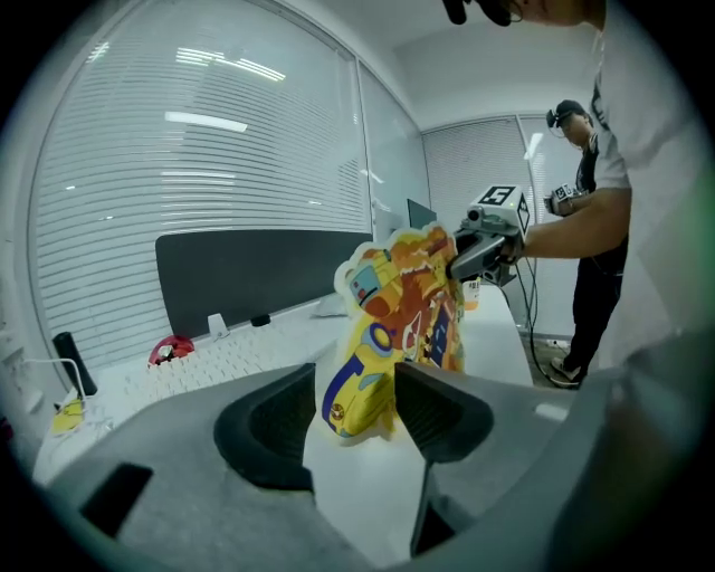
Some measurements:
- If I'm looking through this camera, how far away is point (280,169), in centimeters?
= 46.8
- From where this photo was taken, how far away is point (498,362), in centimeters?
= 21.3
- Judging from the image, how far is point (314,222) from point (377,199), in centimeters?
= 50.2
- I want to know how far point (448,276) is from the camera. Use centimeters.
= 20.8
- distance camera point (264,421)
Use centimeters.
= 4.7
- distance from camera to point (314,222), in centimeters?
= 60.0
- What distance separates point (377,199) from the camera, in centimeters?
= 92.5
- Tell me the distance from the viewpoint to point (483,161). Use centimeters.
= 135.5
